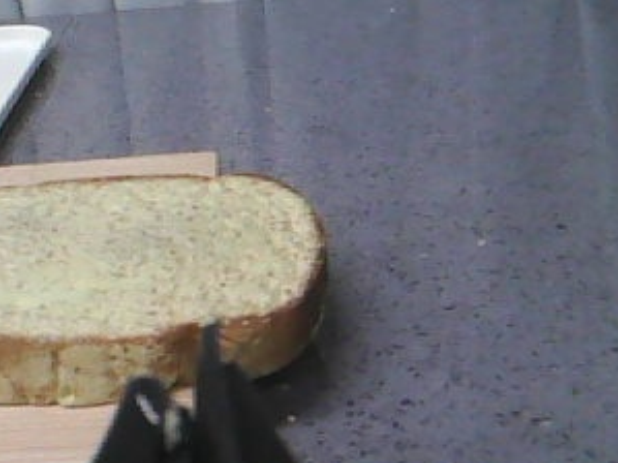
Query: If you stretched a string from the bread seen at (x=71, y=280) straight to point (x=220, y=282), how long would it be? Round it.
Result: ~4 cm
Query: Estimate how far from the lens point (x=288, y=195) is. Round it.
Result: 33 cm from the camera.
Query: How far away from the viewer does the bread seen at (x=71, y=280) sit? Round it.
Result: 29 cm or so.
Query: Distance between point (x=420, y=141) and point (x=288, y=195) please
Round it.
Result: It comes to 15 cm.
Query: Depth reading at point (x=521, y=317)? Round it.
Result: Its depth is about 33 cm.
